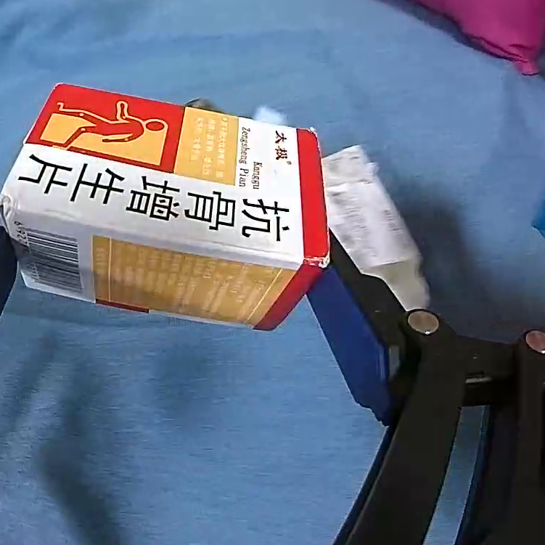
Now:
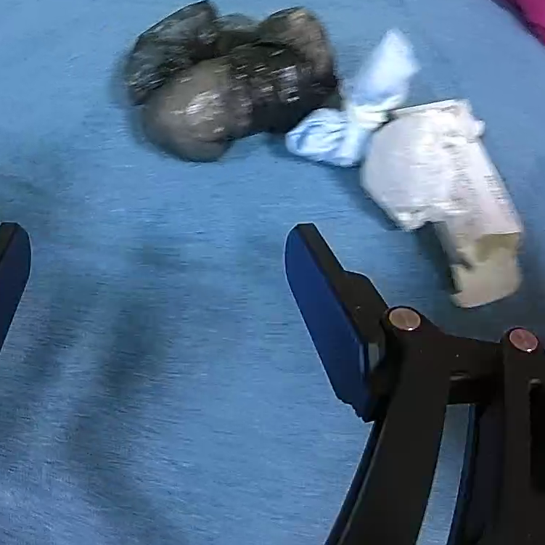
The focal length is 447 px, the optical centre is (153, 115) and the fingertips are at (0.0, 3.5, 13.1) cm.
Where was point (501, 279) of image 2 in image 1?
[410, 299]
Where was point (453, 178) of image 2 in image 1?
[343, 222]
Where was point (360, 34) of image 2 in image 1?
[284, 99]
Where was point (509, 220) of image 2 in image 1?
[404, 248]
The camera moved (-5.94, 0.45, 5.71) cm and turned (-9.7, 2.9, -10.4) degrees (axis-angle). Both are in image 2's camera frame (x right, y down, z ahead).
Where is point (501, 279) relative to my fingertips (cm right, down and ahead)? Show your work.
Same point in image 1: (410, 299)
Lens distortion: too large to triangulate
Depth by eye: about 16.2 cm
Right of the camera: about 17.5 cm
Down from the camera: about 8.3 cm
Offset = (right, down, depth) - fingertips = (17.5, 8.3, 16.2) - (0.0, 3.5, 13.1) = (17.5, 4.8, 3.1) cm
If I closed now, would that point be between the fingertips? no
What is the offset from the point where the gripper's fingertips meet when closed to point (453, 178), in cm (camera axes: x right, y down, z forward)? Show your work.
Same point in image 1: (343, 222)
Lens distortion: too large to triangulate
Depth by eye: about 18.2 cm
Right of the camera: about 14.8 cm
Down from the camera: about 3.1 cm
Offset = (right, down, depth) - fingertips = (14.8, 3.1, 18.2) - (0.0, 3.5, 13.1) = (14.8, -0.4, 5.1) cm
If I closed now, would that point be between the fingertips? no
